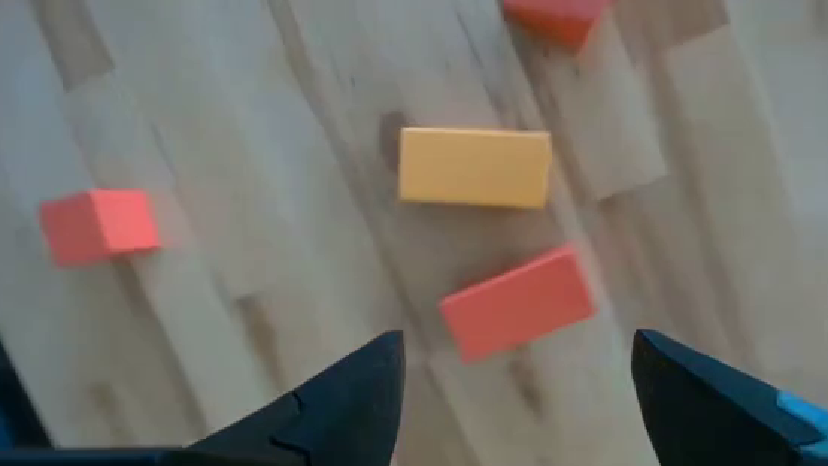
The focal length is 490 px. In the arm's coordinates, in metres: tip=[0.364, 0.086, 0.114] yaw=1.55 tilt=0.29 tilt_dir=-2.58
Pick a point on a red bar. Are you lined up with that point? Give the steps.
Red bar: at (516, 302)
Where the gripper would land: (539, 285)
Offset right in the image ≈ -0.009 m
Offset up in the image ≈ -0.007 m
Image right, in the arm's axes = (cos(yaw), sin(yaw)) = (cos(1.55), sin(1.55)) = (0.021, 1.000)
Image up, in the arm's axes = (-sin(yaw), cos(yaw)) = (-1.000, 0.021)
Move = offset right × image right + offset up × image up = -0.009 × (0.021, 1.000) + (-0.007) × (-1.000, 0.021) = (0.007, -0.009) m
New position = tip + move = (0.364, 0.086) + (0.007, -0.009) = (0.371, 0.077) m
Length of the move = √(0.007² + (-0.009)²) = 0.011 m
Lined up (within 0.02 m)? 0.011 < 0.02, so yes
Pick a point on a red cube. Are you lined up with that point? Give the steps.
Red cube: at (96, 226)
Where the gripper would land: (539, 285)
Offset right in the image ≈ -0.196 m
Offset up in the image ≈ 0.023 m
Image right, in the arm's axes = (cos(yaw), sin(yaw)) = (cos(1.55), sin(1.55)) = (0.021, 1.000)
Image up, in the arm's axes = (-sin(yaw), cos(yaw)) = (-1.000, 0.021)
Move = offset right × image right + offset up × image up = -0.196 × (0.021, 1.000) + 0.023 × (-1.000, 0.021) = (-0.027, -0.196) m
New position = tip + move = (0.364, 0.086) + (-0.027, -0.196) = (0.337, -0.110) m
Length of the move = √((-0.027)² + (-0.196)²) = 0.198 m
Lined up (within 0.02 m)? 0.198 ≥ 0.02, so no
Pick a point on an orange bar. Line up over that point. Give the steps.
Orange bar: at (476, 165)
Where the gripper would land: (539, 285)
Offset right in the image ≈ -0.026 m
Offset up in the image ≈ 0.048 m
Image right, in the arm's axes = (cos(yaw), sin(yaw)) = (cos(1.55), sin(1.55)) = (0.021, 1.000)
Image up, in the arm's axes = (-sin(yaw), cos(yaw)) = (-1.000, 0.021)
Move = offset right × image right + offset up × image up = -0.026 × (0.021, 1.000) + 0.048 × (-1.000, 0.021) = (-0.049, -0.025) m
New position = tip + move = (0.364, 0.086) + (-0.049, -0.025) = (0.315, 0.061) m
Length of the move = √((-0.049)² + (-0.025)²) = 0.055 m
Lined up before the move (within 0.02 m)? 0.055 ≥ 0.02, so no
